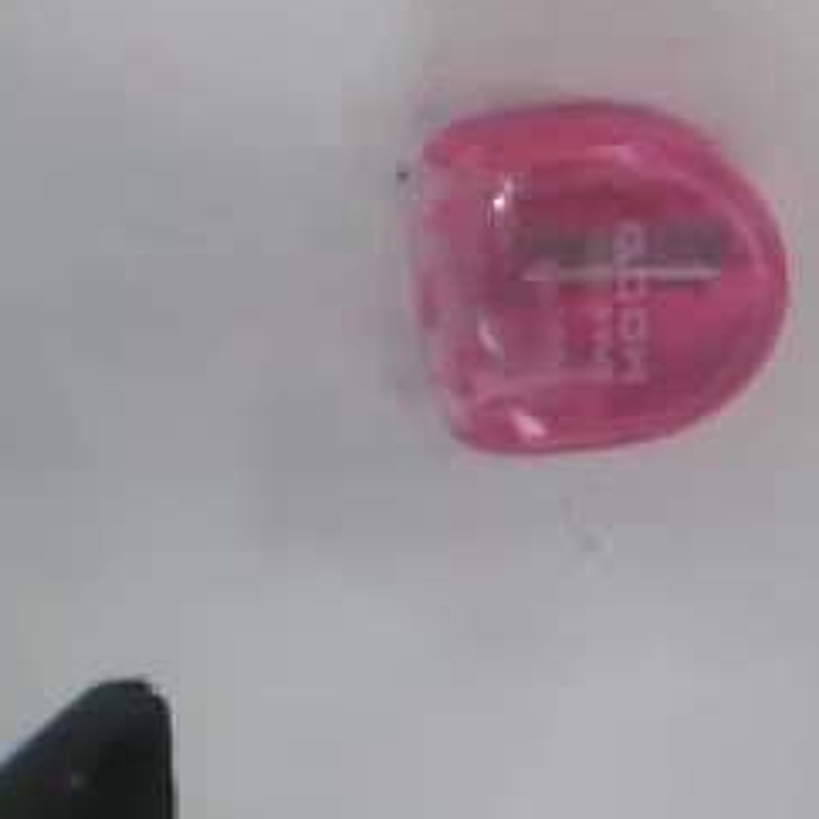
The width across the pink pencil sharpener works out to 0.04 meters.
